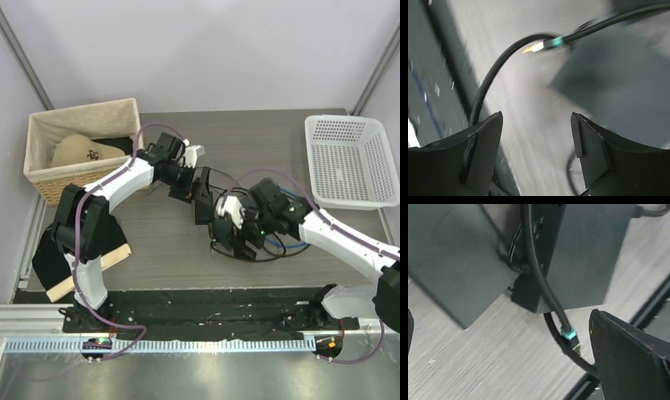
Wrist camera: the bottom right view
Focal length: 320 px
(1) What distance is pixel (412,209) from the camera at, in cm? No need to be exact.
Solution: The camera is 15 centimetres from pixel (412,209).
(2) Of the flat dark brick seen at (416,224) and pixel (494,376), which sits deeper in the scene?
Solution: Pixel (494,376) lies farther out.
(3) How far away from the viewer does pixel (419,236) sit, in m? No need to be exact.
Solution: Somewhere near 0.16 metres.
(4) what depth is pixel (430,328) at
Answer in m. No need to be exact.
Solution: Around 0.23 metres.
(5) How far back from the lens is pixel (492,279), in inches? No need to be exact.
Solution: It's 8 inches away.
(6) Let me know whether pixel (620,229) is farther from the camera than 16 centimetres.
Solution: yes
